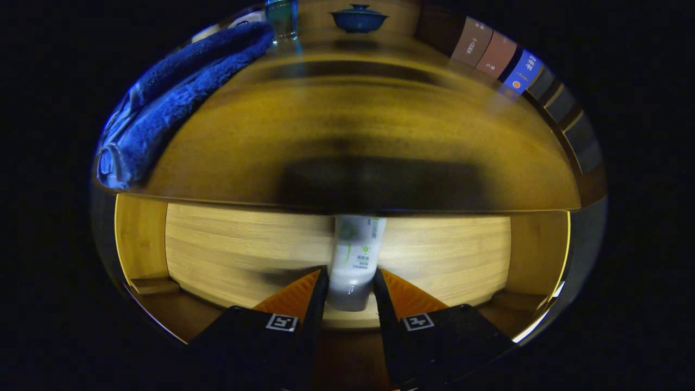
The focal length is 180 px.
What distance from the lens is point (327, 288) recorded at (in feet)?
0.406

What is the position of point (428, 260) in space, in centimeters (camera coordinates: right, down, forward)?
(7.4, 6.5, 15.3)

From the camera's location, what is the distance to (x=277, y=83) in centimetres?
6.6

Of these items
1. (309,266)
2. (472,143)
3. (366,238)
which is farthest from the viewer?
(309,266)

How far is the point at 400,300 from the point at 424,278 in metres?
0.080

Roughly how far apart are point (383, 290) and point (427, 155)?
3.85 inches

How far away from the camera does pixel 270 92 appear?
0.064m

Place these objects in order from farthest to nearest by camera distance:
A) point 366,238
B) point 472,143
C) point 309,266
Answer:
point 309,266, point 366,238, point 472,143

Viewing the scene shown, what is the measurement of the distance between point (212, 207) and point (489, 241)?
0.312m

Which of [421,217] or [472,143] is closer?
[472,143]

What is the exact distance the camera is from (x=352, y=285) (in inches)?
4.81

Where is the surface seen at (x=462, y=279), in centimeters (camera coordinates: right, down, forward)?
(12.3, 9.7, 15.1)

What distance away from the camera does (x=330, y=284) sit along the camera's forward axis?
0.126 metres

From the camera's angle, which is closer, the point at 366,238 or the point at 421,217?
the point at 366,238

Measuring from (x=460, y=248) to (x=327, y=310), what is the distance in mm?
154

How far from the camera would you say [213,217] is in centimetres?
14.6

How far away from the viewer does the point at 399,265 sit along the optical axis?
152mm

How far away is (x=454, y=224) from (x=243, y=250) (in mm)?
212

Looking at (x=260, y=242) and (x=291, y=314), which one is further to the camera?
(x=260, y=242)

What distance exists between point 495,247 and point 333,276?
0.188m

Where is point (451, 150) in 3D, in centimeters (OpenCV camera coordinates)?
(4.1, -2.5, 6.2)

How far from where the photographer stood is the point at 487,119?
6.7 centimetres

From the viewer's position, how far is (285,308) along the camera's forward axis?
7.6 cm
